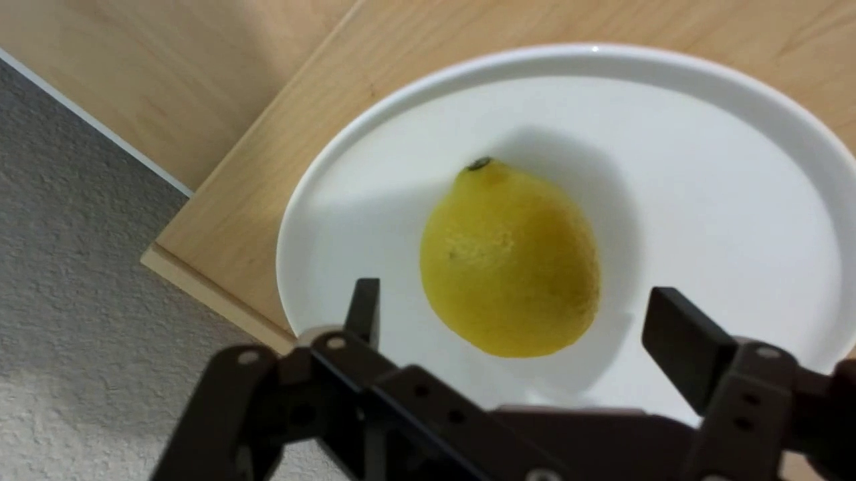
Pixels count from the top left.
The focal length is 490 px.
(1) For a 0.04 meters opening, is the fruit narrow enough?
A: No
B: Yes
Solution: A: No
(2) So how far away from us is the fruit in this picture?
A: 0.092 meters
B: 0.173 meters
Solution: B: 0.173 meters
